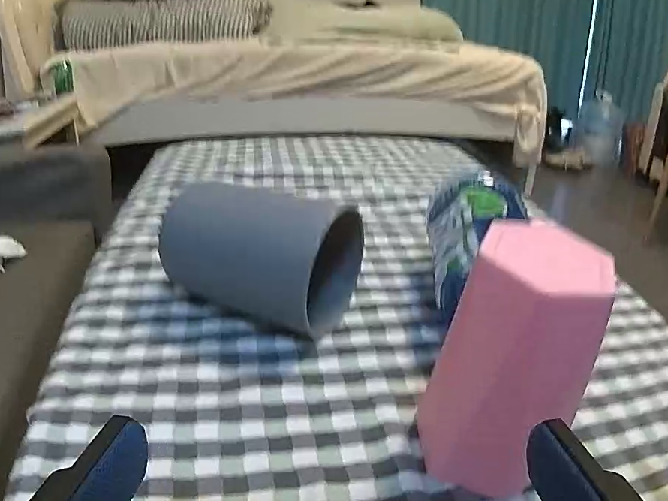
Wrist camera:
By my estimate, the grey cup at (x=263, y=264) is 219 millimeters from the camera.
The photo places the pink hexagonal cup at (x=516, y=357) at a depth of 138 millimeters.
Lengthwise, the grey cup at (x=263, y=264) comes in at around 118 millimeters.
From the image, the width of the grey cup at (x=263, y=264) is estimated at 68 millimeters.
